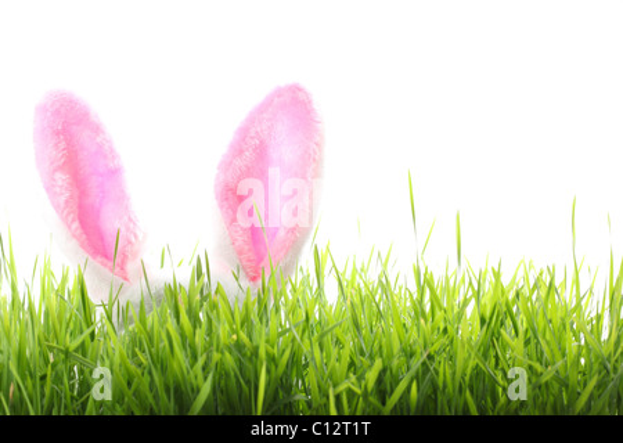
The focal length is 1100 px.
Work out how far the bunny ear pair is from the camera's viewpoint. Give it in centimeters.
The range from the camera to the bunny ear pair is 93.9cm.
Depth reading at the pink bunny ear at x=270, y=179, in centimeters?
Relative to the camera, the pink bunny ear at x=270, y=179 sits at a depth of 94.3cm.
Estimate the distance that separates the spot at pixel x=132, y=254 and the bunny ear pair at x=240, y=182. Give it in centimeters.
A straight line from the spot at pixel x=132, y=254 to the bunny ear pair at x=240, y=182 would be 11.2cm long.
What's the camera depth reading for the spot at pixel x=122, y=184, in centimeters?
The estimated depth of the spot at pixel x=122, y=184 from the camera is 93.9cm.
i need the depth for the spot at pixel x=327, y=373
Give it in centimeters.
Looking through the camera, the spot at pixel x=327, y=373 is about 82.7cm away.
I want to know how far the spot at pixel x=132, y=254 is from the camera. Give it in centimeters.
In this image, the depth of the spot at pixel x=132, y=254 is roughly 94.4cm.
